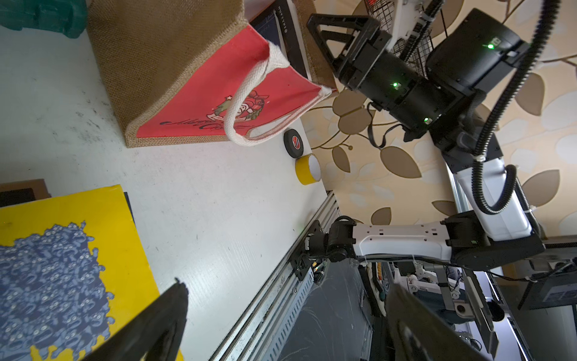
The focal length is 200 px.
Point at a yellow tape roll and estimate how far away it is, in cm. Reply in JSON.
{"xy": [307, 167], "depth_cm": 61.7}
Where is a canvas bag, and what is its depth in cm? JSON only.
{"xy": [189, 66], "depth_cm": 18.8}
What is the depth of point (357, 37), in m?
0.260
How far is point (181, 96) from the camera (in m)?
0.231
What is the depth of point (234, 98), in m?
0.221
